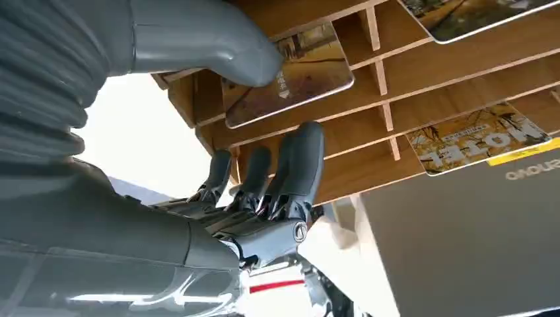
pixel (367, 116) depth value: 17.4 cm
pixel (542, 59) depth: 14.9 cm
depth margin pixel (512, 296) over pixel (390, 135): 7.1 cm
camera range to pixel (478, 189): 29.2 cm
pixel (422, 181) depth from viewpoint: 32.2 cm
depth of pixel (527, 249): 24.9 cm
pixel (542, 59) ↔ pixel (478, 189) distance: 17.9 cm
